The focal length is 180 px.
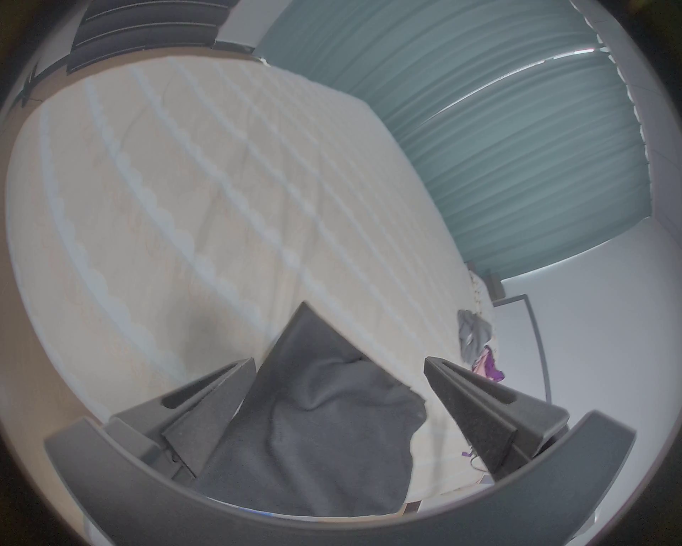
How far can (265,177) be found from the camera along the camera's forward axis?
20.9 cm

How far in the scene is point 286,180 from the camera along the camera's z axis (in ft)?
0.765

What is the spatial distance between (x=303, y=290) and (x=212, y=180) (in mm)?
157

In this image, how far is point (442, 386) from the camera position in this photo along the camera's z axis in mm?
72

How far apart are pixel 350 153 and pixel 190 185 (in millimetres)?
383

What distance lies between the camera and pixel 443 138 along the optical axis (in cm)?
106.0

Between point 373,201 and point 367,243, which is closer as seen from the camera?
point 367,243

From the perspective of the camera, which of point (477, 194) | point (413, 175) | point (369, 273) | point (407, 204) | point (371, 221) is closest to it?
point (369, 273)

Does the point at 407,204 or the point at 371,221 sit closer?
the point at 371,221

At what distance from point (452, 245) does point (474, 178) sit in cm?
64.9

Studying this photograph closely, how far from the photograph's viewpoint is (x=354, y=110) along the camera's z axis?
2.092 feet

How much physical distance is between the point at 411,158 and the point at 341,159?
1.242 meters

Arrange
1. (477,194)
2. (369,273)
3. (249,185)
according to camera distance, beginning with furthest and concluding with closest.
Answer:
(477,194) → (369,273) → (249,185)

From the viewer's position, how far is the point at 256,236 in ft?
0.597

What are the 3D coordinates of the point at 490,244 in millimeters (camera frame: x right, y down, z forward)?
(1406, -283, 1413)

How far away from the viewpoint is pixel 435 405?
35.6 centimetres

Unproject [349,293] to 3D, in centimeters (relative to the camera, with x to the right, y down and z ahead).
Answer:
(1.3, 2.7, 25.8)

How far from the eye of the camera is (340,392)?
0.588 feet

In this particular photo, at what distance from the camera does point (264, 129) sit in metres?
0.230

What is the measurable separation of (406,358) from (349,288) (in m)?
0.187

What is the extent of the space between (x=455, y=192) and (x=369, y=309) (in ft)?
5.019

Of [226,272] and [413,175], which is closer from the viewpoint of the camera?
[226,272]

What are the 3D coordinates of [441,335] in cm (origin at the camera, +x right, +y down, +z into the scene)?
(29.5, 17.9, 48.1)
